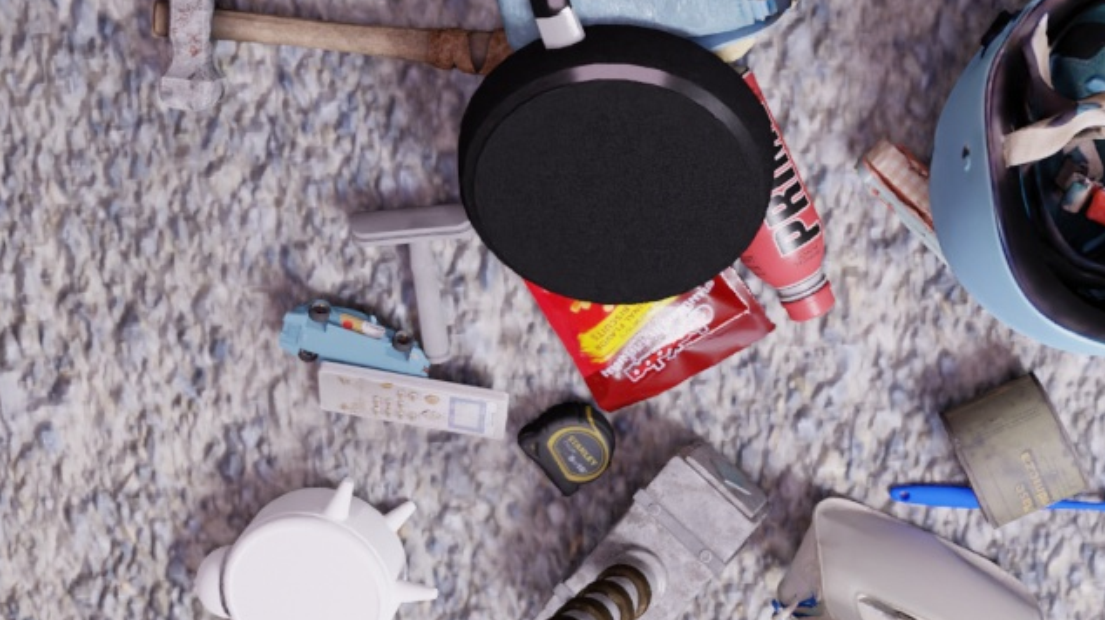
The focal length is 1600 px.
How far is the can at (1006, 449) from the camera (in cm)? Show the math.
Edge pixels: (985, 391), (1041, 509)
Physical span across the line of sight: about 9.1 cm
Span in the image = sqrt((1041 - 985)^2 + (509 - 391)^2) = 131 px
Depth = focal length * physical span / span in the image = 1600 * 9.1 / 131 = 111.1 cm
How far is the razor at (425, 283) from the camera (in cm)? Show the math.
Edge pixels: (352, 213), (448, 361)
Physical span across the line of sight: about 12.4 cm
Span in the image = sqrt((448 - 352)^2 + (361 - 213)^2) = 176 px
Depth = focal length * physical span / span in the image = 1600 * 12.4 / 176 = 112.7 cm
